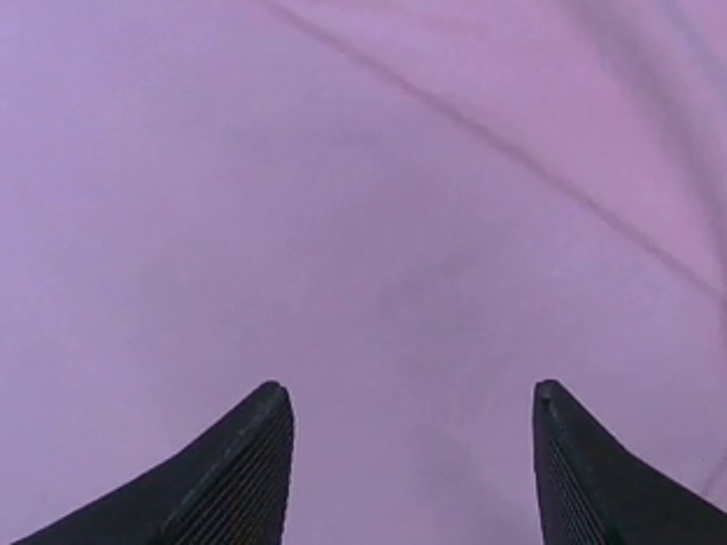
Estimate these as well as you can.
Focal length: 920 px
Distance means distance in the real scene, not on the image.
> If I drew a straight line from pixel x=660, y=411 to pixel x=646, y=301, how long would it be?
Approximately 0.029 m
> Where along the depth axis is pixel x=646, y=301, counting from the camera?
Approximately 0.230 m
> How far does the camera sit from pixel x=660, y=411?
Approximately 0.230 m
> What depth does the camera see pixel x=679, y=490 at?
Approximately 0.096 m
